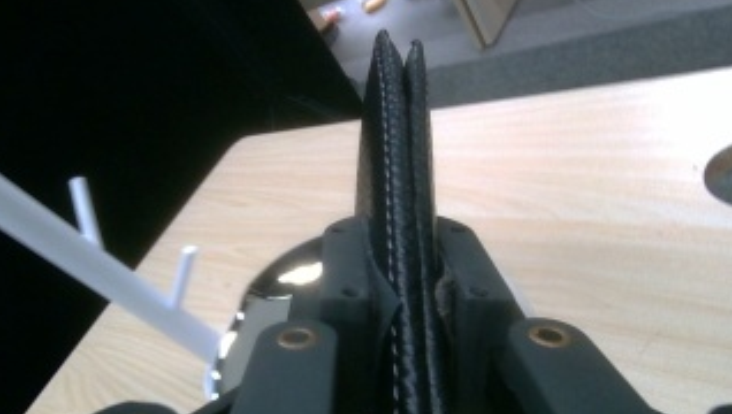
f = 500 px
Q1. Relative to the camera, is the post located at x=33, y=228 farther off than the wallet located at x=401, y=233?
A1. Yes.

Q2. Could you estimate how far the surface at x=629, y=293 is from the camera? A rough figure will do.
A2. 25 centimetres.

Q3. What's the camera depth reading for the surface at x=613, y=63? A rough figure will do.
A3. 142 centimetres.

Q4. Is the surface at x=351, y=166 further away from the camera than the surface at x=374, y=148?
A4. Yes.

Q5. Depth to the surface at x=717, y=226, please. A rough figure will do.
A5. 25 centimetres.

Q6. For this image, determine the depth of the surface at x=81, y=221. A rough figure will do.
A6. 28 centimetres.

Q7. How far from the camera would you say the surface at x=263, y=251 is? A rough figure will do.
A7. 45 centimetres.

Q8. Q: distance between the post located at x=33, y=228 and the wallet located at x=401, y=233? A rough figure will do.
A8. 23 centimetres.

